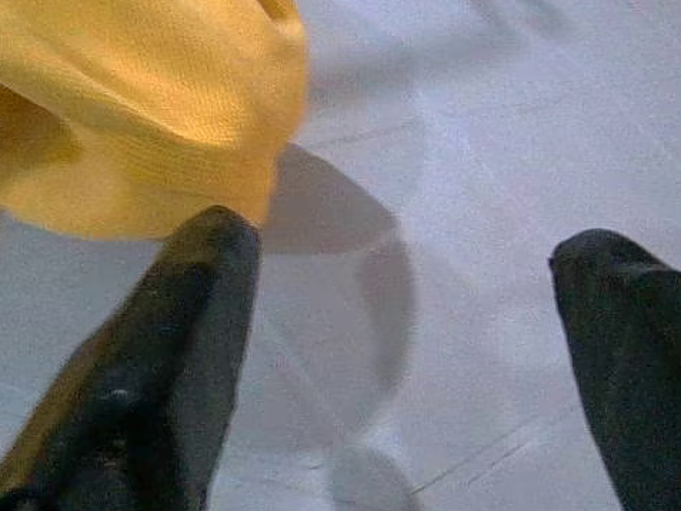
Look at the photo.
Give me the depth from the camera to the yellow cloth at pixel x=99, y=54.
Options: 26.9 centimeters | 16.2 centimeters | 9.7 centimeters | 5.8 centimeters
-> 9.7 centimeters
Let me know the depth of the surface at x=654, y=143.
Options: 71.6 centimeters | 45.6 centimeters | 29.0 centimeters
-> 29.0 centimeters
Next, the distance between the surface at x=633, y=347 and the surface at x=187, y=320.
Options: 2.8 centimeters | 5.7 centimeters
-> 5.7 centimeters
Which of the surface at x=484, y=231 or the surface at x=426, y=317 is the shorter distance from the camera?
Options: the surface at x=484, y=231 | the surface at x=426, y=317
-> the surface at x=426, y=317
